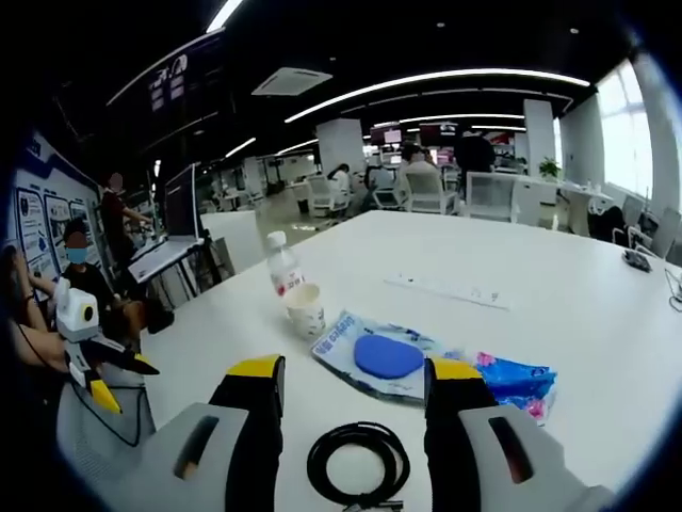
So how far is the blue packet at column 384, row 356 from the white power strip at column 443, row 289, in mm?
225

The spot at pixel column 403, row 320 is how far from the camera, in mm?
390

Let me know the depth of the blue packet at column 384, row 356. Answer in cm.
30.4

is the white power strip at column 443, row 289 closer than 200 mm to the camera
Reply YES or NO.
NO

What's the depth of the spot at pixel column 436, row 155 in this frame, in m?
2.892

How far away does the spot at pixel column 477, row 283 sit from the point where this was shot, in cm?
44.6

